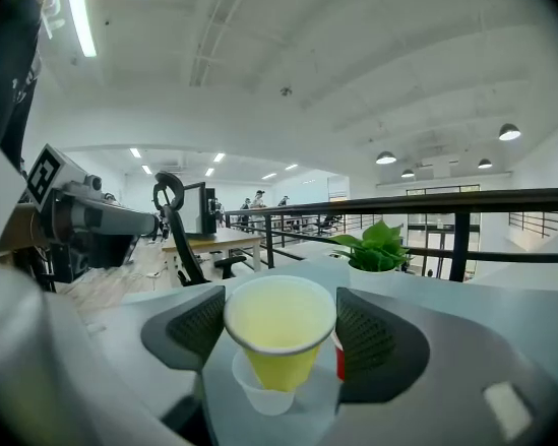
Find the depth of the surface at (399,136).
about 361.2 cm
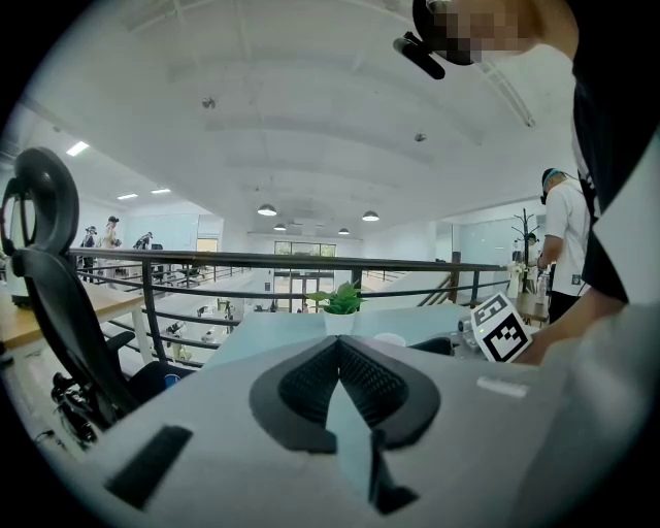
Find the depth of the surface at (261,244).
about 640.2 cm
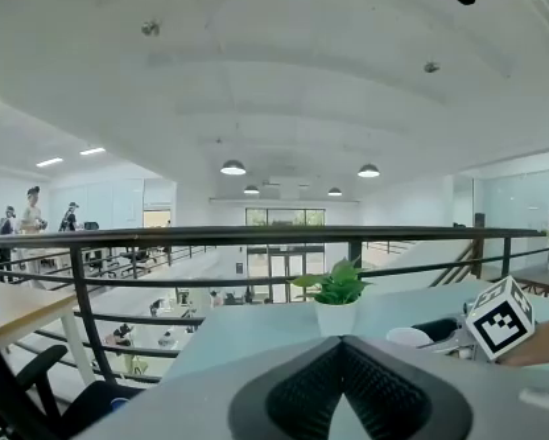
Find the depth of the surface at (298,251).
about 752.7 cm
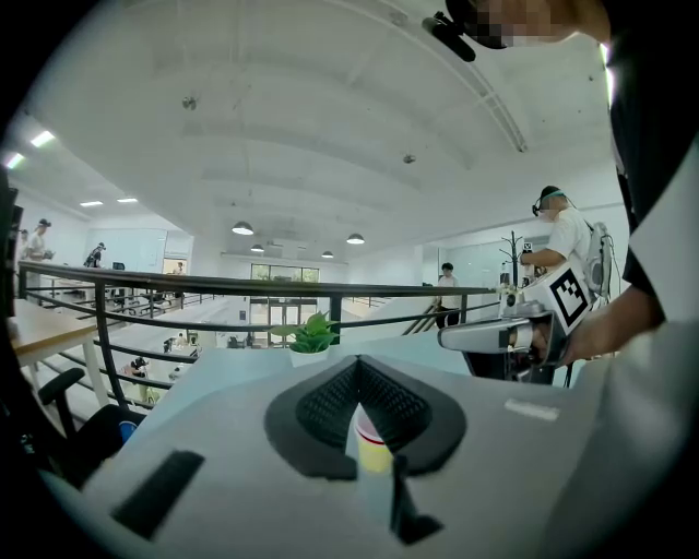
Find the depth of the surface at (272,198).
about 413.9 cm
